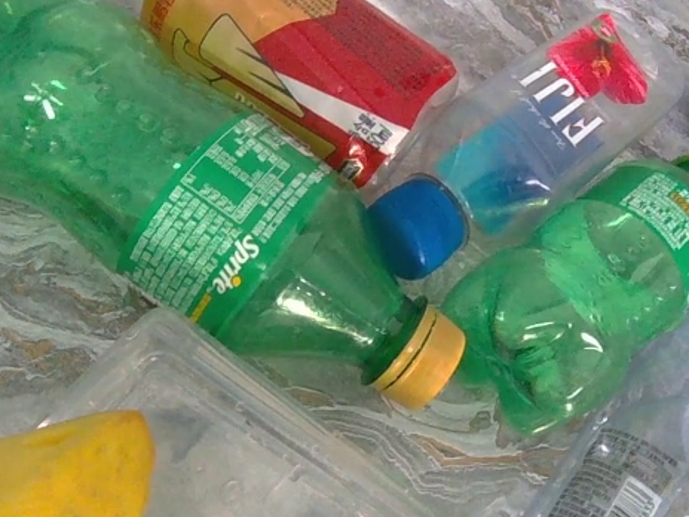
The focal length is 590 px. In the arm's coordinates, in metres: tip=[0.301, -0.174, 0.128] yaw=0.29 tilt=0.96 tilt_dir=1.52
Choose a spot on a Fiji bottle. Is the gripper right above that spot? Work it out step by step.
Fiji bottle: pixel (544, 132)
Where the gripper would land: (288, 465)
Offset right in the picture: about 0.064 m
Offset up in the picture: about 0.107 m
Picture right, in the arm's axes = (cos(yaw), sin(yaw)) = (cos(0.29), sin(0.29)) = (0.958, 0.286)
Picture up, in the arm's axes = (-sin(yaw), cos(yaw)) = (-0.286, 0.958)
Move = offset right * picture right + offset up * picture up = 0.064 * (0.958, 0.286) + 0.107 * (-0.286, 0.958) = (0.031, 0.121) m
New position = tip + move = (0.301, -0.174) + (0.031, 0.121) = (0.332, -0.053) m
Length of the move = sqrt(0.031^2 + 0.121^2) = 0.125 m
Lined up (within 0.02 m)? 0.125 >= 0.02, so no
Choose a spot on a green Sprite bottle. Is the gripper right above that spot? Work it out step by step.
Green Sprite bottle: pixel (187, 205)
Where the gripper would land: (288, 465)
Offset right in the picture: about -0.043 m
Offset up in the picture: about 0.056 m
Picture right, in the arm's axes = (cos(yaw), sin(yaw)) = (cos(0.29), sin(0.29)) = (0.958, 0.286)
Picture up, in the arm's axes = (-sin(yaw), cos(yaw)) = (-0.286, 0.958)
Move = offset right * picture right + offset up * picture up = -0.043 * (0.958, 0.286) + 0.056 * (-0.286, 0.958) = (-0.057, 0.041) m
New position = tip + move = (0.301, -0.174) + (-0.057, 0.041) = (0.244, -0.133) m
Length of the move = sqrt((-0.057)^2 + 0.041^2) = 0.070 m
Lined up (within 0.02 m)? 0.070 >= 0.02, so no
